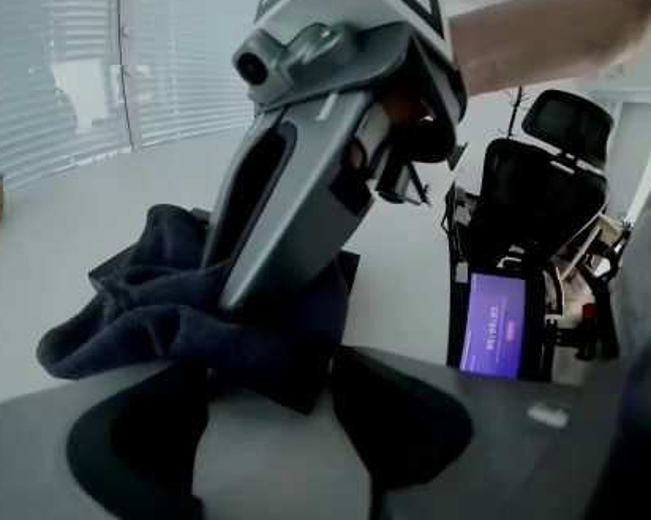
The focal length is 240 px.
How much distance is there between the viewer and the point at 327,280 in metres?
0.124

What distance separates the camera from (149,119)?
44.6 cm

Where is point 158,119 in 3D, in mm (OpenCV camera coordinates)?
(-435, -387, 471)

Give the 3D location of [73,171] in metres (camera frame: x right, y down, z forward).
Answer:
(-0.508, -0.180, 0.292)

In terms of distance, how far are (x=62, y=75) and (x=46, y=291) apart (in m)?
0.528

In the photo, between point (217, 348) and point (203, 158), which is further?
point (203, 158)

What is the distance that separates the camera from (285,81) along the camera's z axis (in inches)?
4.12

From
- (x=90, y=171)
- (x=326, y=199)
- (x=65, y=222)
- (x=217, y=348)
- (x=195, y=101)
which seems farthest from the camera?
(x=195, y=101)

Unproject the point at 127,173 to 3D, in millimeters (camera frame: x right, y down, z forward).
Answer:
(-337, -151, 301)

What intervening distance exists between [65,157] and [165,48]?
39.6cm

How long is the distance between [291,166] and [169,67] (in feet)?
2.308

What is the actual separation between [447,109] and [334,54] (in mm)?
59

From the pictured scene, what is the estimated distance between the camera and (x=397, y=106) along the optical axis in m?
0.106

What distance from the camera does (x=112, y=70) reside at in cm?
30.1

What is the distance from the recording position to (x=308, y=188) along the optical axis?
0.308 feet

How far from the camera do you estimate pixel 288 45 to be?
3.83 inches

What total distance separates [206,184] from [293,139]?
24.5cm

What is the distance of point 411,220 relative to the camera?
0.968ft

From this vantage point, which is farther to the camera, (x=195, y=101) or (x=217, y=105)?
(x=217, y=105)

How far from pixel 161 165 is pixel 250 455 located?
455mm

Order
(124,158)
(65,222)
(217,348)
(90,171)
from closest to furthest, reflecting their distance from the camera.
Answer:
(217,348) < (65,222) < (90,171) < (124,158)

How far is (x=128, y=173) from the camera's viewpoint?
0.302 m

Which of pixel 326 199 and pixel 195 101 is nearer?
pixel 326 199
